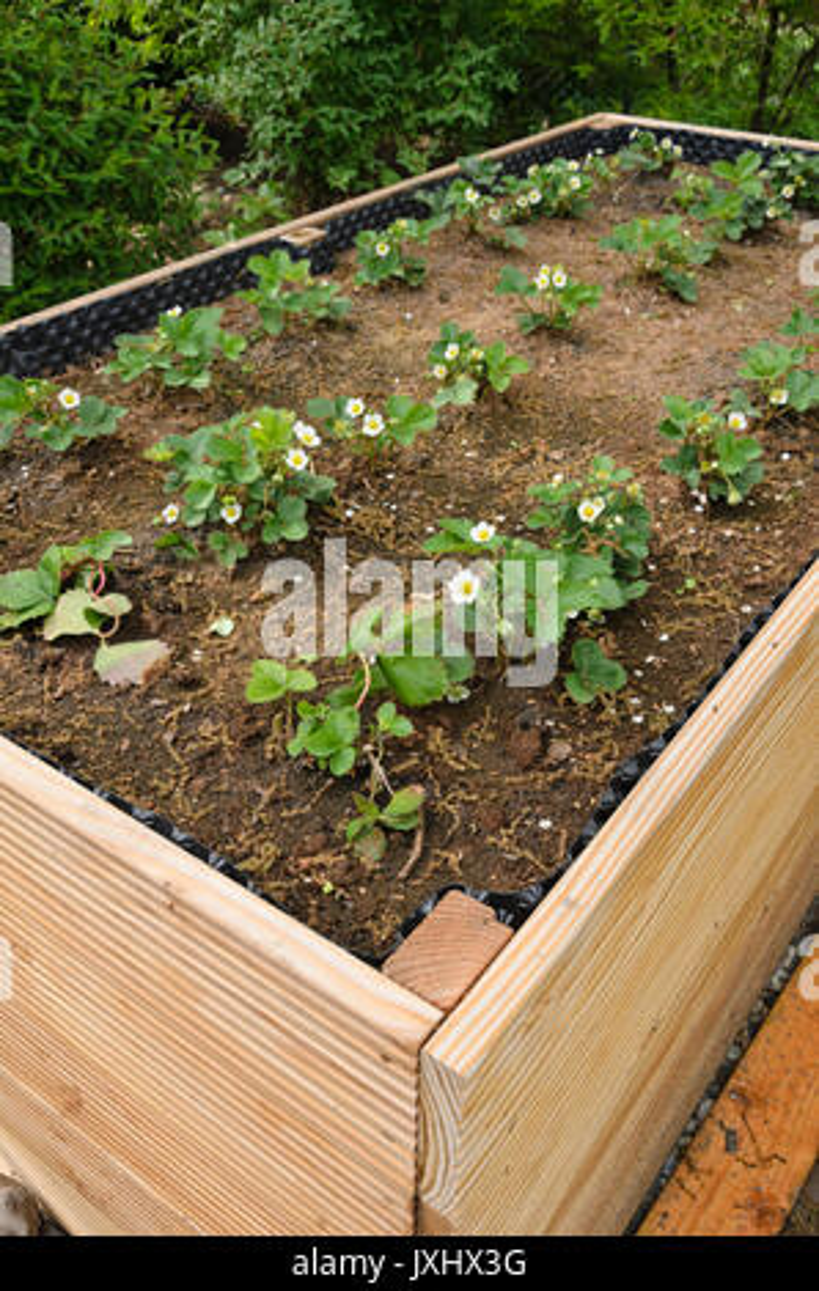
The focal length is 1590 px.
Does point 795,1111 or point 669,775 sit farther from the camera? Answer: point 795,1111
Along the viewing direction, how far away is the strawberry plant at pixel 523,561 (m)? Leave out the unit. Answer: 1.47
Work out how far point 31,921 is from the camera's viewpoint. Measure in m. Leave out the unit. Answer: 1.30
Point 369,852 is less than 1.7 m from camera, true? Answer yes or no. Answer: Yes.
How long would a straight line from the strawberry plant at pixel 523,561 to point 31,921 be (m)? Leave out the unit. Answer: 0.54
